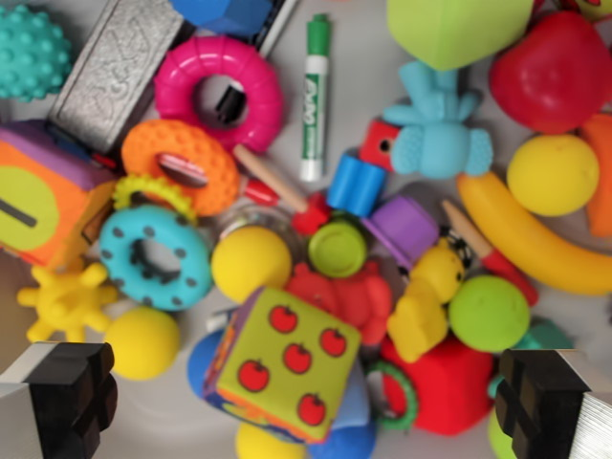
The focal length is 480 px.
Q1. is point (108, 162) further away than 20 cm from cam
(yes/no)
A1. Yes.

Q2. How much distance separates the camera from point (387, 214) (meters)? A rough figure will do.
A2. 0.37 m.

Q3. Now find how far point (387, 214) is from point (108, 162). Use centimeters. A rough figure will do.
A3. 22 cm.

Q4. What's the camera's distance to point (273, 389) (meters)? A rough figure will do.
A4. 0.30 m.

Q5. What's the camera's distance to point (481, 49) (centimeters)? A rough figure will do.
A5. 32 cm.

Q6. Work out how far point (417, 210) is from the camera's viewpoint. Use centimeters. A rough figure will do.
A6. 36 cm.

